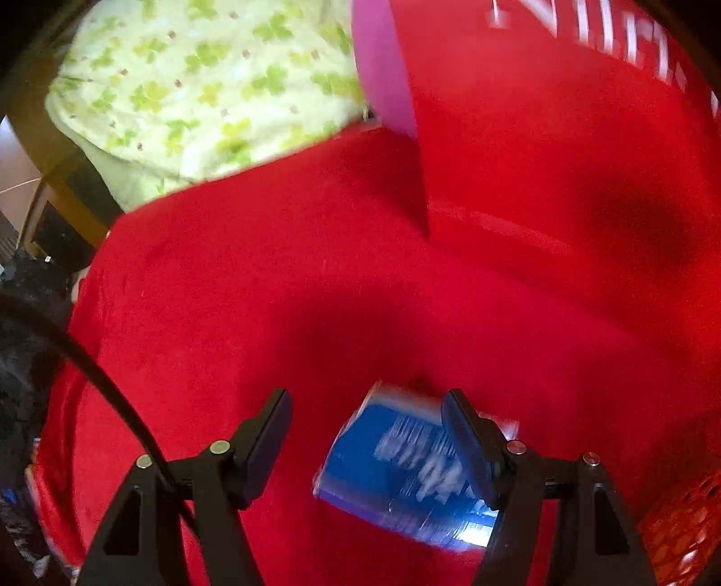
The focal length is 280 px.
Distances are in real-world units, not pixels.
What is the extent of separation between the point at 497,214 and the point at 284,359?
17.3 cm

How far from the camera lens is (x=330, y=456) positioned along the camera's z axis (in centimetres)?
11.9

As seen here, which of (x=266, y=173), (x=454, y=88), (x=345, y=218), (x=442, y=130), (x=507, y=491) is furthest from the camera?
(x=266, y=173)

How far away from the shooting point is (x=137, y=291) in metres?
0.363

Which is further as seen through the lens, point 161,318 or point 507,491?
point 161,318

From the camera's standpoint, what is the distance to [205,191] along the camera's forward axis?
1.390 ft

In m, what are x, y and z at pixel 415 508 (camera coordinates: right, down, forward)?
(0.022, 0.083, 0.099)

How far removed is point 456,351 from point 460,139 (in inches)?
4.77

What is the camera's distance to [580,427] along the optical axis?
0.116 metres

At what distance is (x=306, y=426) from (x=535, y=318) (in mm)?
164

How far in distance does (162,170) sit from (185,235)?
35.6cm

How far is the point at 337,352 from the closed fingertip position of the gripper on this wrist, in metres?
0.064

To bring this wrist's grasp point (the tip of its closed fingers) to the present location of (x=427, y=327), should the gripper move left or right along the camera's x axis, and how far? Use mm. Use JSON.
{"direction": "right", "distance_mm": 39}

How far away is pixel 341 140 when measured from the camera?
392mm

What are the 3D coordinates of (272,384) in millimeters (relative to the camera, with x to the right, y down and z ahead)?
(-69, 49, 193)

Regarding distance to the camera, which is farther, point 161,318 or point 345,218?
point 161,318

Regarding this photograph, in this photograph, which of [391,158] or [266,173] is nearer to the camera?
[391,158]

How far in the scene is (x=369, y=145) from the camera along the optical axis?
344 millimetres

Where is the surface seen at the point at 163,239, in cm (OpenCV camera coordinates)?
(-36.8, -14.3, 39.3)

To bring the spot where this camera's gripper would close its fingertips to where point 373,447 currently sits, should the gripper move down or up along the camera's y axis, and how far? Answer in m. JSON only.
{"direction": "down", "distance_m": 0.023}

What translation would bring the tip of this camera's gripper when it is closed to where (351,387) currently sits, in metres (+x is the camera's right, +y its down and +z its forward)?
(-0.010, 0.008, 0.044)

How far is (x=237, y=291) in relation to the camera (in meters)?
0.258

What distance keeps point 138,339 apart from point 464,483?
425 millimetres

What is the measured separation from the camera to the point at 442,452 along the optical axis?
0.110m

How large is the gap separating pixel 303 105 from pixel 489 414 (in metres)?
0.643

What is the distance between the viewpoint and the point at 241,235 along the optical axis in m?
0.310

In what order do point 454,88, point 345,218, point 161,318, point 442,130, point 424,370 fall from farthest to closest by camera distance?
point 161,318 → point 345,218 → point 424,370 → point 442,130 → point 454,88
